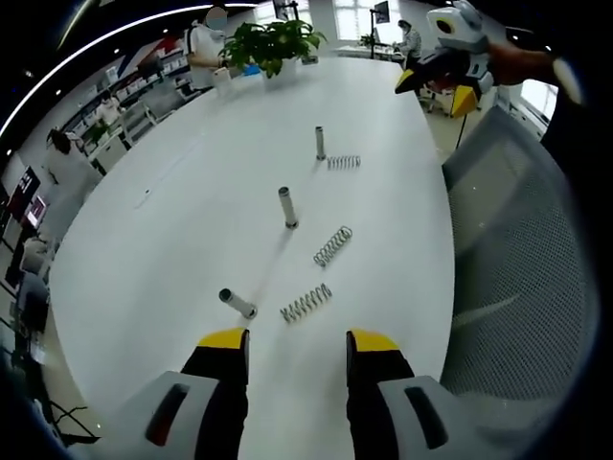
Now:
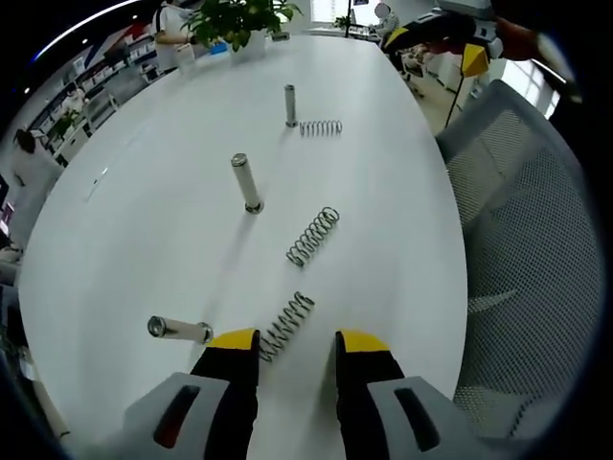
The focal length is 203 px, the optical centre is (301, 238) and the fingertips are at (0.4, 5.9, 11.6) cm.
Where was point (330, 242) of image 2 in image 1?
[346, 251]
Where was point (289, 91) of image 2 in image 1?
[319, 132]
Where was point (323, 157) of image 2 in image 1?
[345, 186]
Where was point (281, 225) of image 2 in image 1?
[310, 238]
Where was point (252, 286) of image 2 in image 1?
[288, 279]
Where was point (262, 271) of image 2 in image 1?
[296, 269]
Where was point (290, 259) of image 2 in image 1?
[316, 261]
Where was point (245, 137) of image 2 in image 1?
[281, 162]
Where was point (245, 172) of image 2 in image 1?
[288, 199]
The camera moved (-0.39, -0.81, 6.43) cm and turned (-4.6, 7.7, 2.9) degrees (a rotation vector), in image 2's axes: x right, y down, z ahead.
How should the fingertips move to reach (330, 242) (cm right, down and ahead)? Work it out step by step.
In image 1: (346, 251)
Lens distortion: small
Without the rotation = (346, 251) rotated by (4.6, -7.7, -2.9) degrees = (318, 233)
Parallax in x = 318 - 330 = -12 px
Pixels from centre = 318 - 301 = 17 px
Depth = (focal length · move right - pixels from centre · move ahead) / parallax = (203 · (-0.39) - 17 · 6.43) / (-12) = (-79.17 - 109.31) / (-12) = -188.48 / (-12) = 15.7 cm
Right of the camera = (x - centre x) · depth / focal length = (330 - 301) · 15.7 / 203 = 2.2 cm
Down from the camera = (y - centre y) · depth / focal length = (242 - 238) · 15.7 / 203 = 0.3 cm
From the fingertips = (right, down, depth) - fingertips = (2.2, 0.3, 15.7) - (0.4, 5.9, 11.6) = (1.8, -5.6, 4.1) cm
Between the fingers? no
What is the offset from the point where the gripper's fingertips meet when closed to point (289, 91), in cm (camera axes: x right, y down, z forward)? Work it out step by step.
In image 1: (319, 132)
Lens distortion: too large to triangulate
Depth ≈ 19.5 cm
Right of the camera ≈ -1.4 cm
Down from the camera ≈ -17.5 cm
From the fingertips = (right, down, depth) - fingertips = (-1.4, -17.5, 19.5) - (0.4, 5.9, 11.6) = (-1.8, -23.4, 7.9) cm
Between the fingers? no
